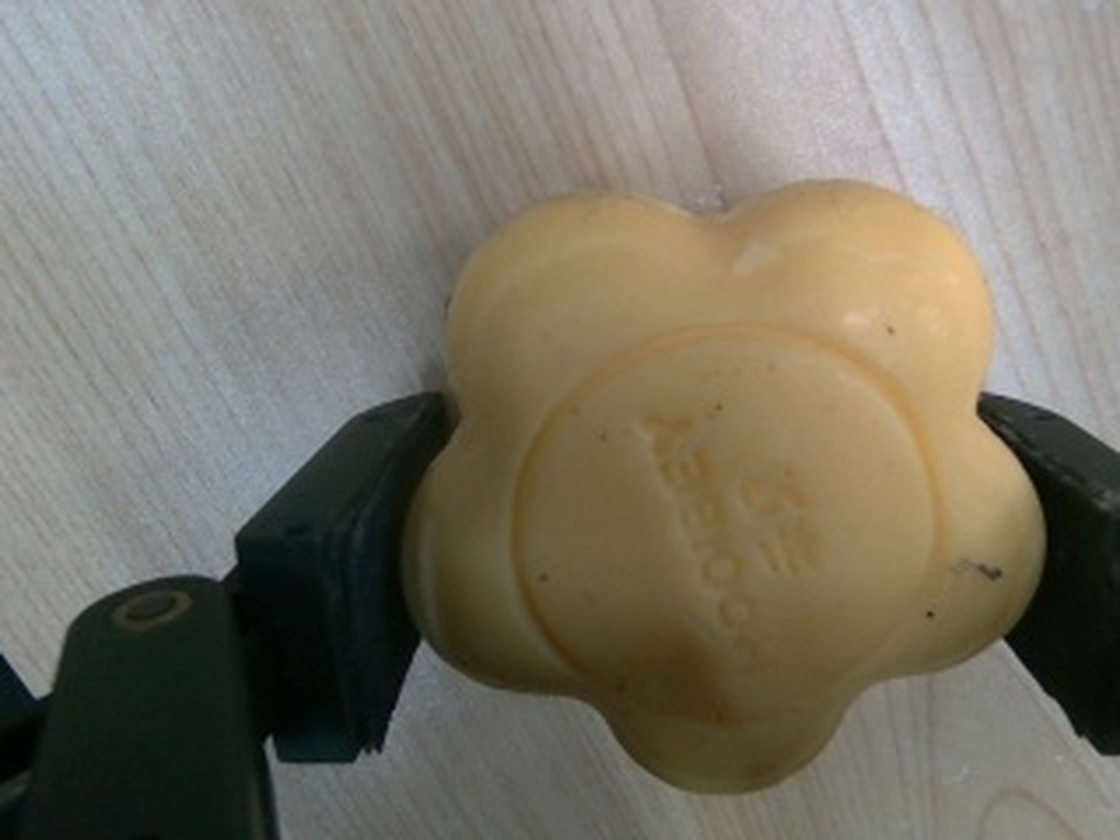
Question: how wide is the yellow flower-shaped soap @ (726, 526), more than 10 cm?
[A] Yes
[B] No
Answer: B

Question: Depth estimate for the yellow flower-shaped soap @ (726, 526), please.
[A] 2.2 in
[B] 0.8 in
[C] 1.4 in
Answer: A

